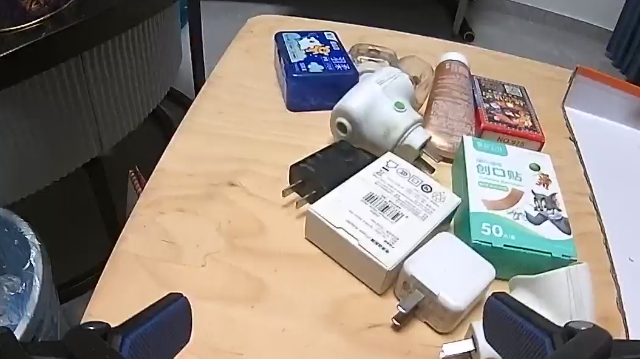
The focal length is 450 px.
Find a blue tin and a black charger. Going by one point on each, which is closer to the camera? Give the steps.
Blue tin: pixel (313, 76), depth ≈ 33.8 cm
Black charger: pixel (326, 174), depth ≈ 27.5 cm
Compare the depths: 27.5 < 33.8
Answer: black charger
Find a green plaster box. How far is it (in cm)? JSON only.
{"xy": [514, 203], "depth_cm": 26.1}
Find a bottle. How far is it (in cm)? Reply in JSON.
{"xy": [450, 104], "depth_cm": 35.2}
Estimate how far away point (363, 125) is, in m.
0.296
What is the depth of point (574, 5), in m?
1.608
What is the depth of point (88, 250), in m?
0.619
